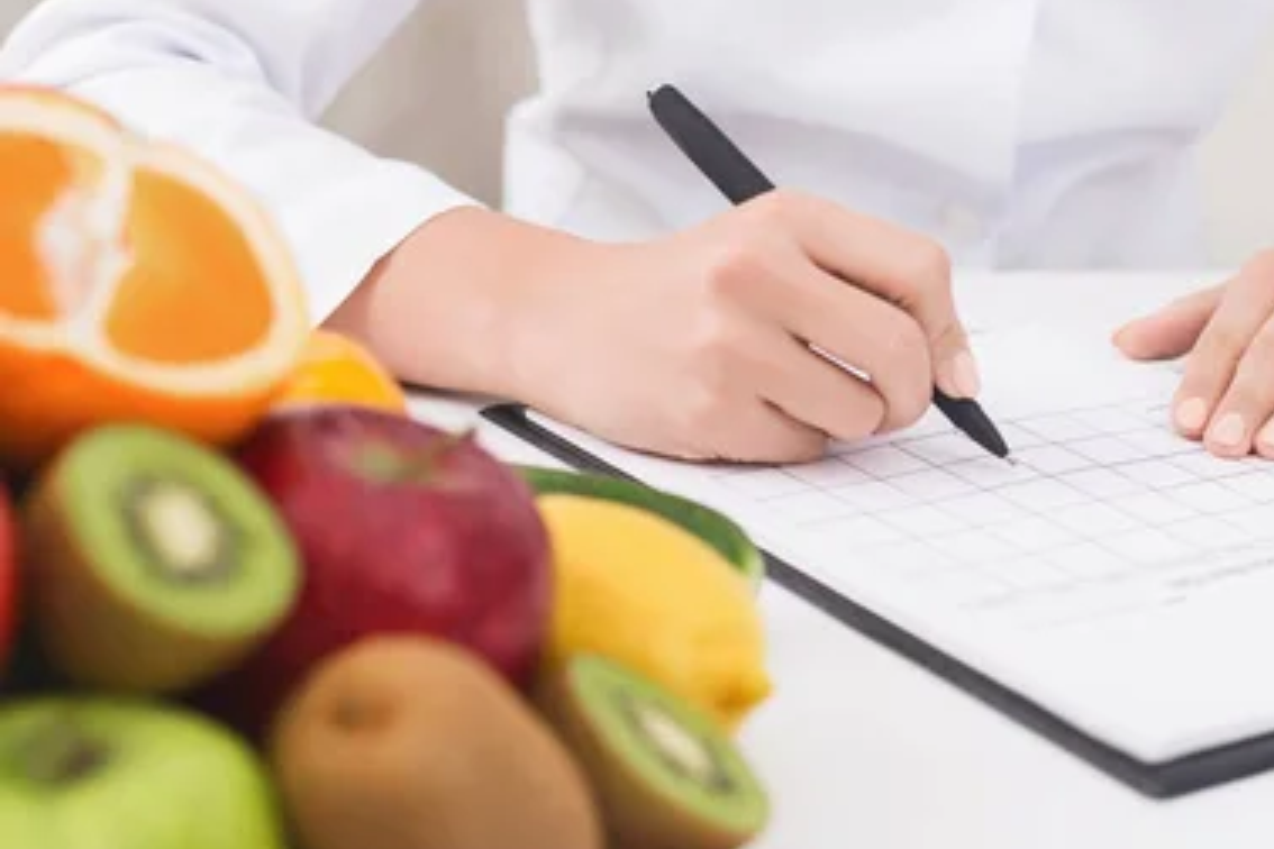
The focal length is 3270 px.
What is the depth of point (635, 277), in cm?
99.3
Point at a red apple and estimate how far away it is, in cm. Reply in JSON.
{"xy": [392, 547], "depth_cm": 63.6}
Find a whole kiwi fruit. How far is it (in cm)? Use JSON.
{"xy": [433, 803], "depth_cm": 59.5}
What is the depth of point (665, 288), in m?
0.98
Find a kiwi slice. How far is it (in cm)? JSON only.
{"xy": [153, 560], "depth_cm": 59.9}
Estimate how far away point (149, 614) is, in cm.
59.3
